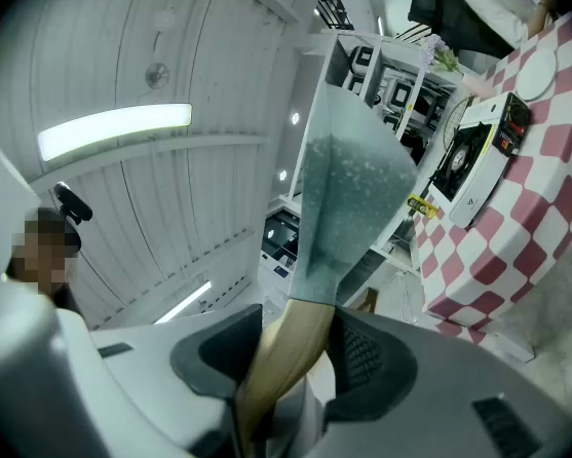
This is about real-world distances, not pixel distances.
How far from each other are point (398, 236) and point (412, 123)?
4425 millimetres

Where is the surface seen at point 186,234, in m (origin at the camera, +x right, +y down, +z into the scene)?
(-1.430, 0.076, 2.031)

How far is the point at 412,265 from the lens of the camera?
138.4 cm

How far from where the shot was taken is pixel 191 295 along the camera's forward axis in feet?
7.327

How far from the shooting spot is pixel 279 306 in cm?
384.8

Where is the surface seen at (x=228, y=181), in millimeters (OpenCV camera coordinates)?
(-871, -721, 2233)

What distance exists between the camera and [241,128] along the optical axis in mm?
1901

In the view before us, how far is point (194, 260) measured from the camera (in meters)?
2.393

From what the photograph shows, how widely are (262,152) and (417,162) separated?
7.376ft

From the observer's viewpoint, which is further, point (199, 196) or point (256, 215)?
point (256, 215)

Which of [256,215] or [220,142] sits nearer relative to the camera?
[220,142]

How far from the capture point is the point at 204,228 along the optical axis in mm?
2295

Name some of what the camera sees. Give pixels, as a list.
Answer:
- handle (287,346)

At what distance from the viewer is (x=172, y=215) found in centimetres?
170.2

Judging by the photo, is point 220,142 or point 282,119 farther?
point 282,119

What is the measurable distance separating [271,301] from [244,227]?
7.195 ft

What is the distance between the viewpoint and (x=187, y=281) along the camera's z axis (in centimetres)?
225.5

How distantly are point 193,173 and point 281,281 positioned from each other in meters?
3.887
